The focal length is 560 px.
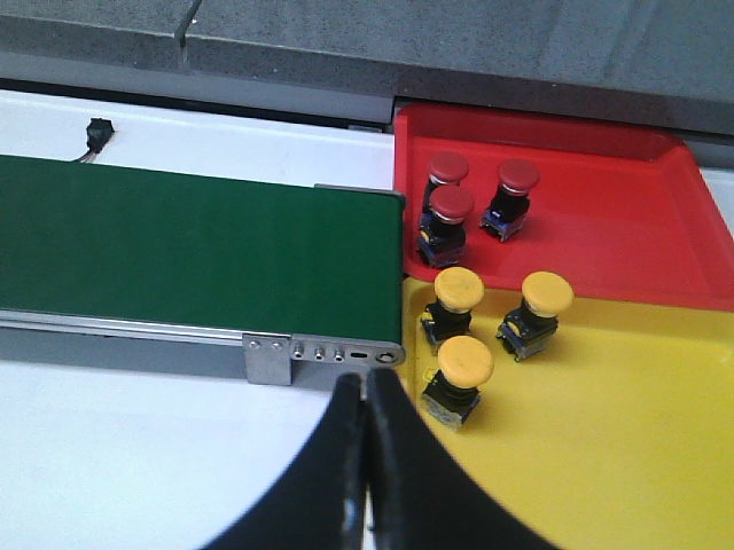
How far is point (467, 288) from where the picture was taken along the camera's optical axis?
0.421 m

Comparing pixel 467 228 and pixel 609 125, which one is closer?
pixel 467 228

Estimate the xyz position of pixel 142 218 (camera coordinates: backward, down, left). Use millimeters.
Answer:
(-443, -34, 172)

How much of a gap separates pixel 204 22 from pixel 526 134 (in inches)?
14.39

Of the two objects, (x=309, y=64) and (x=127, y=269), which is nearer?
(x=127, y=269)

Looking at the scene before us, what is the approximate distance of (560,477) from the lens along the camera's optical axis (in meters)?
0.411

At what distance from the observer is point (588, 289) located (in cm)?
48.8

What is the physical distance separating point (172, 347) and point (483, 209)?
33.0cm

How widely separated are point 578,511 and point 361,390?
36.0 cm

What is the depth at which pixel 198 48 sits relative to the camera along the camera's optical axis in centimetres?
57.4

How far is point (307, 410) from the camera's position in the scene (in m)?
0.430

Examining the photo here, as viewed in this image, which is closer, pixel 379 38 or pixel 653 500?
pixel 653 500

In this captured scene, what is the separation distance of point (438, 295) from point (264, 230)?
5.74 inches

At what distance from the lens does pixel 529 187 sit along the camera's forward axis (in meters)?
0.501

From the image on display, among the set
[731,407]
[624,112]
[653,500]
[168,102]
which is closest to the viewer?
[653,500]

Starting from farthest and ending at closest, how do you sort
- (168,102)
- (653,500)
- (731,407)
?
(168,102), (731,407), (653,500)

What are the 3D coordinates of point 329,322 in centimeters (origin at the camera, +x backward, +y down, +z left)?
(-39.9, 4.3, 2.4)

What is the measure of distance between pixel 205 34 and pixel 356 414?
55.9cm

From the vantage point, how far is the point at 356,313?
0.406m

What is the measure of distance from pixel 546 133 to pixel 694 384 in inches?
11.92

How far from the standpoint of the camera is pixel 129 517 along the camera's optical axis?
0.371 meters

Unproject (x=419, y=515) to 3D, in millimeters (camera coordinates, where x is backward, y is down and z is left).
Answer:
(-66, 29, -6)

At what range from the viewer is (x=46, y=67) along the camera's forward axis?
621 millimetres
